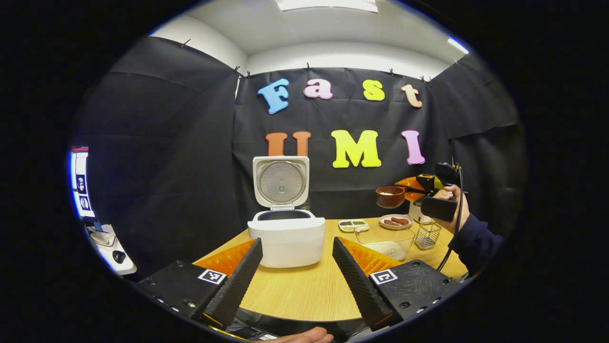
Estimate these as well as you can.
Prompt: Find the depth of the spot at pixel column 422, row 167.
[a] 168 cm
[b] 56 cm
[c] 81 cm
[d] 117 cm
Response: [c] 81 cm

Prompt: How much distance separates the camera from the spot at pixel column 345, row 127?
[a] 152 cm
[b] 95 cm
Response: [b] 95 cm

Prompt: How much distance lies between the spot at pixel column 345, row 127 and the spot at pixel column 422, row 167, point to point?
[a] 30 cm
[b] 44 cm
[c] 92 cm
[d] 63 cm
Response: [d] 63 cm

Prompt: Which lies at the greater depth: the spot at pixel column 223, row 224 or the spot at pixel column 268, row 65?
[a] the spot at pixel column 268, row 65
[b] the spot at pixel column 223, row 224
Response: [a] the spot at pixel column 268, row 65

Prompt: delta depth the spot at pixel column 214, row 196 vs the spot at pixel column 183, row 231?
[a] 39 cm
[b] 24 cm
Response: [b] 24 cm

